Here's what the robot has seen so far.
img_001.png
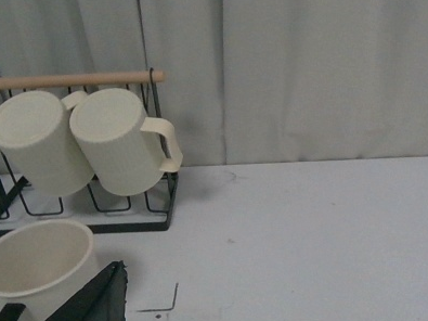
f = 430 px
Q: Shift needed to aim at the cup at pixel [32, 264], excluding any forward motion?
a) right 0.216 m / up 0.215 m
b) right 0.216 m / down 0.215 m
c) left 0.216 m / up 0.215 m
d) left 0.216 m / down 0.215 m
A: d) left 0.216 m / down 0.215 m
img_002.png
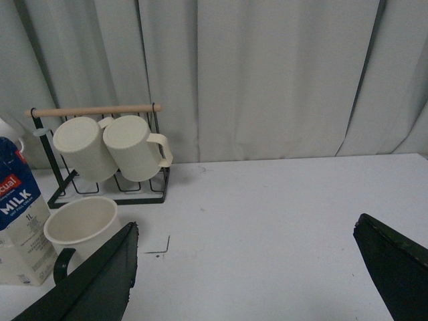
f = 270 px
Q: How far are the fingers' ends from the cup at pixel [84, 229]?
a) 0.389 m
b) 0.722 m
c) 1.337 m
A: a) 0.389 m
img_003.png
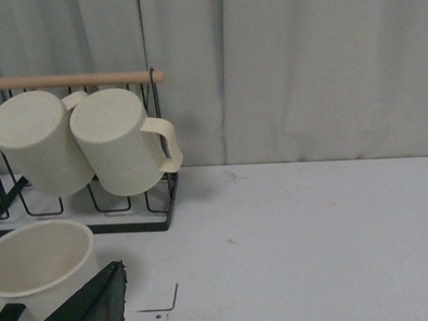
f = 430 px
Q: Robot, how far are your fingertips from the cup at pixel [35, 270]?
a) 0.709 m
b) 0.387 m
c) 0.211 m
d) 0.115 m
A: b) 0.387 m
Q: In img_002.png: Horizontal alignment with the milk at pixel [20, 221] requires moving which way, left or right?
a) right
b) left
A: b) left
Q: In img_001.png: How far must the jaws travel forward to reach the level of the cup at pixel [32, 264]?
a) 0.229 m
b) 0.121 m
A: a) 0.229 m
